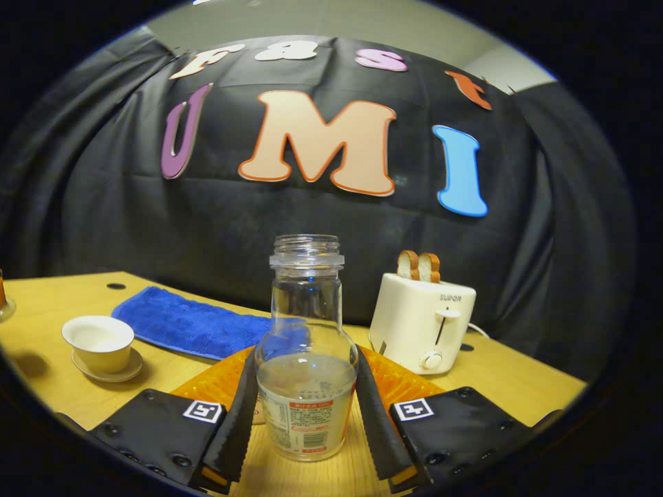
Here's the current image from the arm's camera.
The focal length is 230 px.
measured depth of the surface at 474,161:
504 millimetres
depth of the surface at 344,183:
481 millimetres
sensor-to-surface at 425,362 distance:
266 millimetres
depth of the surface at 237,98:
472 millimetres
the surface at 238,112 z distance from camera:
472 millimetres
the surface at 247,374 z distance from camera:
92 millimetres
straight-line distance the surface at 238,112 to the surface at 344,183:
390 millimetres
